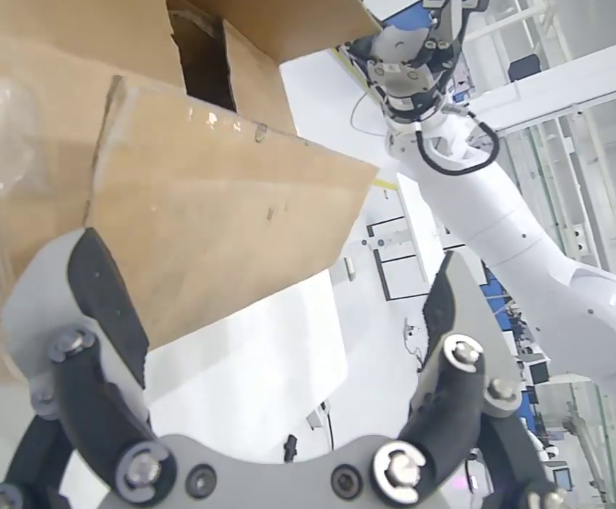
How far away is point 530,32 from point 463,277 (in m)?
6.44

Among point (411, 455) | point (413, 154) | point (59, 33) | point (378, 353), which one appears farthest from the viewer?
point (378, 353)

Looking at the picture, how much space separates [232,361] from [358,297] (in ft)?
7.56

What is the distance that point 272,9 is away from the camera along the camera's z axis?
0.901 feet

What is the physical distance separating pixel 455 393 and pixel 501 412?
1.4cm

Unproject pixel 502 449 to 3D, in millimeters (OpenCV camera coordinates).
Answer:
(42, 43, 79)

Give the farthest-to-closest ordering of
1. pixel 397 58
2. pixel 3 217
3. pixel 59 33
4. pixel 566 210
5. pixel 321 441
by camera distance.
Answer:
pixel 566 210 > pixel 321 441 > pixel 397 58 > pixel 59 33 > pixel 3 217

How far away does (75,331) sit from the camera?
7.5 cm

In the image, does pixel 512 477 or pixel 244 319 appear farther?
pixel 244 319

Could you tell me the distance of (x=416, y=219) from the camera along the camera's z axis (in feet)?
5.59

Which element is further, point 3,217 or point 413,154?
point 413,154

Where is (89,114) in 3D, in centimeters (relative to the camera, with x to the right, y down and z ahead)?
(-10.5, -6.8, 15.2)

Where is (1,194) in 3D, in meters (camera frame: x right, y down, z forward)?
(-0.116, -0.022, 0.116)

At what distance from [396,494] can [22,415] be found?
299mm

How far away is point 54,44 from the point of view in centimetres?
14.0

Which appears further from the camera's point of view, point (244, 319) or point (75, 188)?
point (244, 319)

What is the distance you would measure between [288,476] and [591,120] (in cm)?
693.3

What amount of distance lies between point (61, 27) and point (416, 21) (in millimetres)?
3913

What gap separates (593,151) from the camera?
17.556ft

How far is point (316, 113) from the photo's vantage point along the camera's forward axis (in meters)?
2.72

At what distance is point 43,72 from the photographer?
0.441 feet

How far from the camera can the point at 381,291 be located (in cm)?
323.6

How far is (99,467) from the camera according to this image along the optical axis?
63 millimetres
